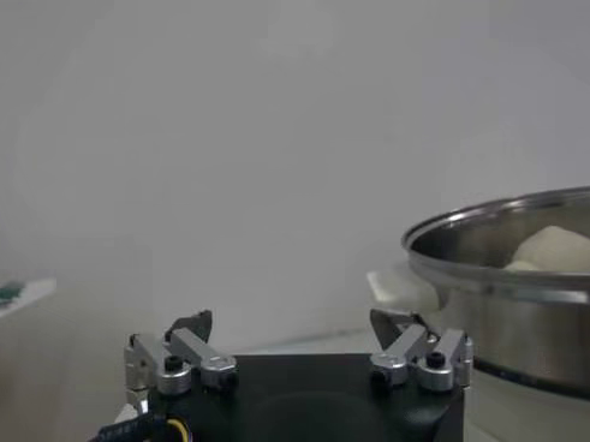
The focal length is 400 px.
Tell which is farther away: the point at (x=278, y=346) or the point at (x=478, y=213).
point at (x=278, y=346)
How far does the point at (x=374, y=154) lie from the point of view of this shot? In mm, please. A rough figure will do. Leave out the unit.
680
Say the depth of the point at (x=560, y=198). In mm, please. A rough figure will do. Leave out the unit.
459
